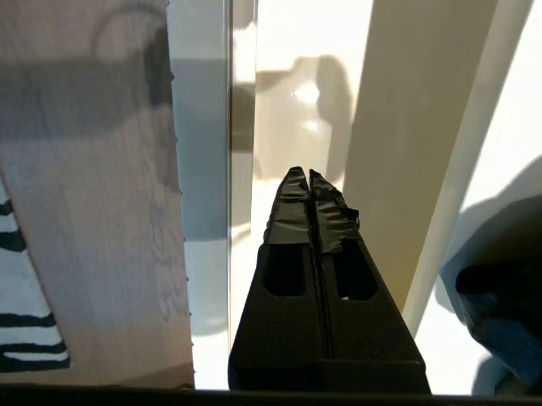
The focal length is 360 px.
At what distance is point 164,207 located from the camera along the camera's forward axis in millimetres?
601

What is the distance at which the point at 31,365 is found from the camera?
28.91 inches

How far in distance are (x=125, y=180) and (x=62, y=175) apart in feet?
0.30

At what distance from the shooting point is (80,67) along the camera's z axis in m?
0.49

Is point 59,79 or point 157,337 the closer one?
point 59,79

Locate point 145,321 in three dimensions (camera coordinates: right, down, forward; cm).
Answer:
(-25.0, 23.7, 72.0)

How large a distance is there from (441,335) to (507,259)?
52mm

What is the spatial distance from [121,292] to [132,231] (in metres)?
0.14

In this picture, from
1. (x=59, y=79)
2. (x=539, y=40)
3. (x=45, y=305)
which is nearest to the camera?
(x=539, y=40)

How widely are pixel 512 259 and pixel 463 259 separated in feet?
0.07

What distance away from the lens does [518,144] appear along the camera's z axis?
0.13m

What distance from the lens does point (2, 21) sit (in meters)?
0.45

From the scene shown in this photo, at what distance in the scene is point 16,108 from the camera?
19.74 inches

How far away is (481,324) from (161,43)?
19.07 inches

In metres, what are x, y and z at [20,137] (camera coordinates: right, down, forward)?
(-0.365, -0.095, 0.521)

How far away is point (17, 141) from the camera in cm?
52.3

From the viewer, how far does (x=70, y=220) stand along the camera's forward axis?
0.59m

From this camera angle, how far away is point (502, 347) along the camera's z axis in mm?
158

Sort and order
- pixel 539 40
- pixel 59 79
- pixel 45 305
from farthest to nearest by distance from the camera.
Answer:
1. pixel 45 305
2. pixel 59 79
3. pixel 539 40

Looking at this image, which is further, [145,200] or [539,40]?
[145,200]

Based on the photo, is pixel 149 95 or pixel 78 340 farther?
pixel 78 340

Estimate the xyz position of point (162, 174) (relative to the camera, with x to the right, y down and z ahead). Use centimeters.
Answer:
(-17.1, -4.5, 57.3)

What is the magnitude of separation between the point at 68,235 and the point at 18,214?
0.08 meters
